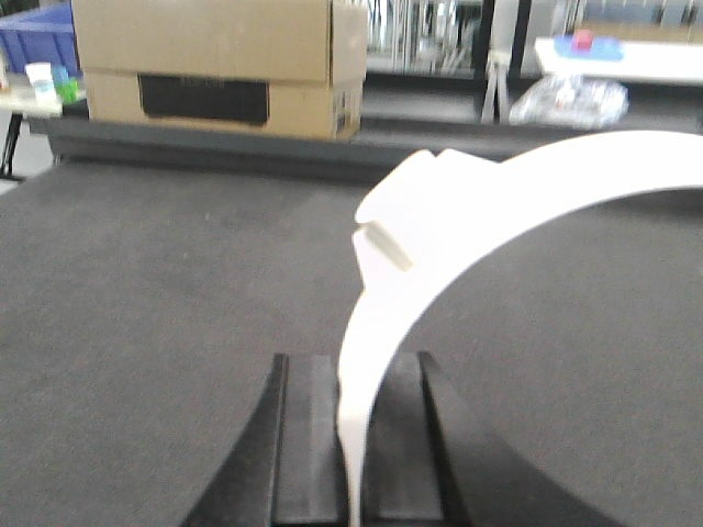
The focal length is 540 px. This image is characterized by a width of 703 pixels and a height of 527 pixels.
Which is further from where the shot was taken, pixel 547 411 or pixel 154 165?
pixel 154 165

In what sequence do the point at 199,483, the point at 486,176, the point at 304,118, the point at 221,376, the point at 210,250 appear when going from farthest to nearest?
the point at 304,118 > the point at 210,250 > the point at 221,376 > the point at 199,483 > the point at 486,176

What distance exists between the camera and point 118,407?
1.623 feet

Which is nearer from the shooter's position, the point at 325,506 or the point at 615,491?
the point at 325,506

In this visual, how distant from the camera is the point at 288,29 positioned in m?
0.896

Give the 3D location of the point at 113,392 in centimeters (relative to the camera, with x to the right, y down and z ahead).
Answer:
(-21.9, 13.6, 51.2)

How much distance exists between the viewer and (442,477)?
7.9 cm

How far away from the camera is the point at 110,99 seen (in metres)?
1.028

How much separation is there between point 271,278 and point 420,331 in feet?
0.694

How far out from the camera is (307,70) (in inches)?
36.60

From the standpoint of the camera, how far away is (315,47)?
908 millimetres

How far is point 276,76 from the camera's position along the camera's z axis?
0.947 meters

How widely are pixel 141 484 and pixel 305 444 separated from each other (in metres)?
0.402

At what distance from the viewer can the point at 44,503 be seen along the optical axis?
0.409 meters

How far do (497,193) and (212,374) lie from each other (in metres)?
0.492

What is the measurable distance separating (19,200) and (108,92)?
0.856 feet

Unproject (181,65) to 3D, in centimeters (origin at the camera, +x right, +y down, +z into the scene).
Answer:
(-29.5, -32.3, 96.7)

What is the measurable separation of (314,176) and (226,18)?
30.1 cm

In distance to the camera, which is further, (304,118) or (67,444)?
(304,118)

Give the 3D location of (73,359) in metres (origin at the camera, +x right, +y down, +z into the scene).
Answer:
(-0.278, 0.114, 0.554)

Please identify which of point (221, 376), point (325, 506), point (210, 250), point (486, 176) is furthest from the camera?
point (210, 250)

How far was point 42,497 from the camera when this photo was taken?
413 millimetres

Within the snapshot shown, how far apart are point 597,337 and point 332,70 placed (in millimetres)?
607
